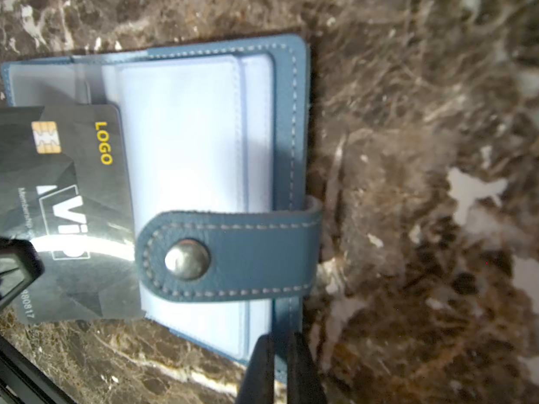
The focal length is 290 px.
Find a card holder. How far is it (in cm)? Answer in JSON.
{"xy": [262, 248], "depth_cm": 7.0}
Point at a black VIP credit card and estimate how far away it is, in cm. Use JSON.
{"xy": [48, 154], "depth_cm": 10.9}
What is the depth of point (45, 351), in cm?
19.0
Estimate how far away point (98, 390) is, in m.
0.167
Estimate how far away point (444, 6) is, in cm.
6.5
